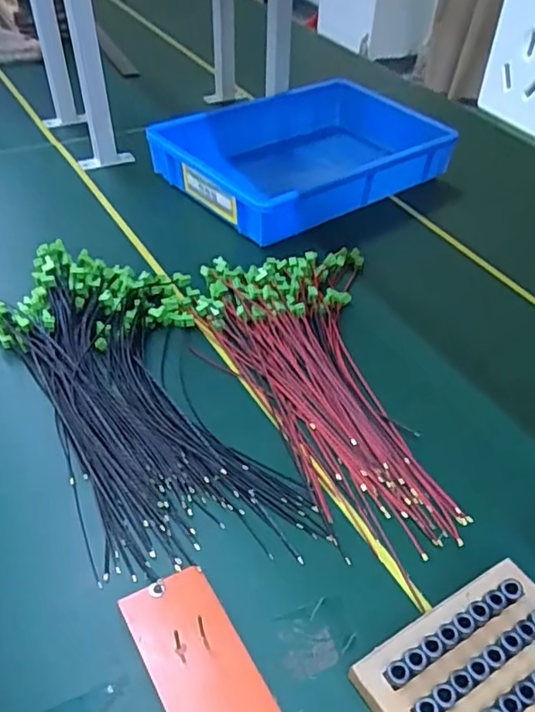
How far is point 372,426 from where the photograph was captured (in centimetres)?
60.9

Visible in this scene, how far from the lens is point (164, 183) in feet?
3.237

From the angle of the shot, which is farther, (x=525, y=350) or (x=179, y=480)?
(x=525, y=350)

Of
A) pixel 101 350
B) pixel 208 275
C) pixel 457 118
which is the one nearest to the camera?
pixel 101 350

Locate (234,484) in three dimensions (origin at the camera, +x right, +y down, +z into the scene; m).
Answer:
(-0.030, 0.124, 0.544)

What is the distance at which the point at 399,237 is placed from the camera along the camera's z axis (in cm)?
91.0

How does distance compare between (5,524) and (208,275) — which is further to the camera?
(208,275)

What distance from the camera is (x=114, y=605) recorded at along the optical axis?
1.482ft

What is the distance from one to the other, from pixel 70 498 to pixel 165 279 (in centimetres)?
31.7

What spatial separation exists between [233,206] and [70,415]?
1.330 feet

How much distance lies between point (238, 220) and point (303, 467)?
1.371 ft

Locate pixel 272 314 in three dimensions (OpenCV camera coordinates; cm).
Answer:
(0.7, -4.4, 71.9)

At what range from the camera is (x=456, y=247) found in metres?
0.878

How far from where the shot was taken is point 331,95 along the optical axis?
1.110 m

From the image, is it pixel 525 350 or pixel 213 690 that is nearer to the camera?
pixel 213 690

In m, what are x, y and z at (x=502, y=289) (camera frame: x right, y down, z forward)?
(0.341, -0.090, 0.850)

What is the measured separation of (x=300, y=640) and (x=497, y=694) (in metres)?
0.153

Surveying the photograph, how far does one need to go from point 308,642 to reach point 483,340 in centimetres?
55.4

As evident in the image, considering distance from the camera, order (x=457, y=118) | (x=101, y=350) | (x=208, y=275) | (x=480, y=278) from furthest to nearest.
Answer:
(x=457, y=118), (x=480, y=278), (x=208, y=275), (x=101, y=350)

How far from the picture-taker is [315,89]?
1107 millimetres

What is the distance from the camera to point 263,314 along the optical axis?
721mm

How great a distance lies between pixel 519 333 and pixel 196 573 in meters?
0.585

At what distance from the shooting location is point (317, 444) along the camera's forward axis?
0.595 m
